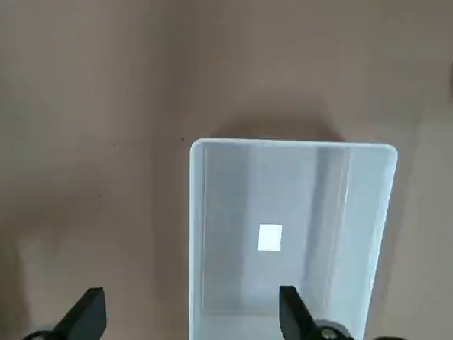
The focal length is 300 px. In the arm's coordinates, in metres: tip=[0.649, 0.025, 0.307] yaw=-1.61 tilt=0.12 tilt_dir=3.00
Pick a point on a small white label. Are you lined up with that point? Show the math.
Small white label: pixel (270, 232)
Going straight down, the gripper lands at: (208, 175)
Error right in the picture ≈ 0.096 m
Error up in the picture ≈ -0.092 m
Picture right, in the arm's axes = (cos(yaw), sin(yaw)) = (cos(-1.61), sin(-1.61)) = (-0.039, -0.999)
Picture up, in the arm's axes = (-sin(yaw), cos(yaw)) = (0.999, -0.039)
Move = error right * picture right + error up * picture up = 0.096 * (-0.039, -0.999) + (-0.092) * (0.999, -0.039) = (-0.096, -0.092) m
Goal = tip + move = (0.649, 0.025) + (-0.096, -0.092) = (0.553, -0.067) m
Length of the move = sqrt((-0.096)^2 + (-0.092)^2) = 0.133 m
Lined up (within 0.02 m)? 0.133 >= 0.02, so no
